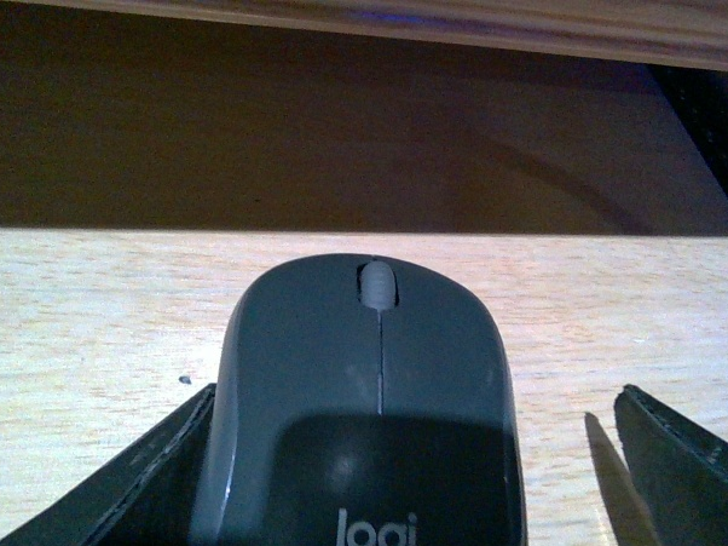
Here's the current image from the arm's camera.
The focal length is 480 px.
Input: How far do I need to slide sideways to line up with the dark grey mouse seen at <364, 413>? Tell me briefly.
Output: From here, 10 mm left.
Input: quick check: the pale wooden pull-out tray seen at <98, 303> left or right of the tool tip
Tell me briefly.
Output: Left, judging by the image.
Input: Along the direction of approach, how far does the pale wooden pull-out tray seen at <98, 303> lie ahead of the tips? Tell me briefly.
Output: About 21 mm.
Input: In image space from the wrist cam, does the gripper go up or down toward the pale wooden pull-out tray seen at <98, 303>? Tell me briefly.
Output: That's a move up.
